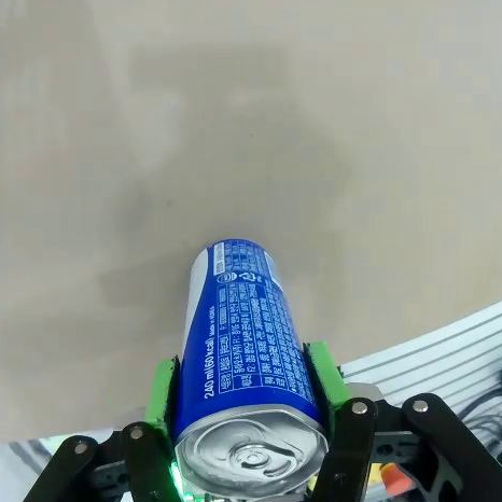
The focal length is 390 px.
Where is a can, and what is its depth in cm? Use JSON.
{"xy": [249, 436], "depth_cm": 10.5}
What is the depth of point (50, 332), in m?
0.24
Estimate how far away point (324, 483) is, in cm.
7.7
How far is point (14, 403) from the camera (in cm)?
26.7
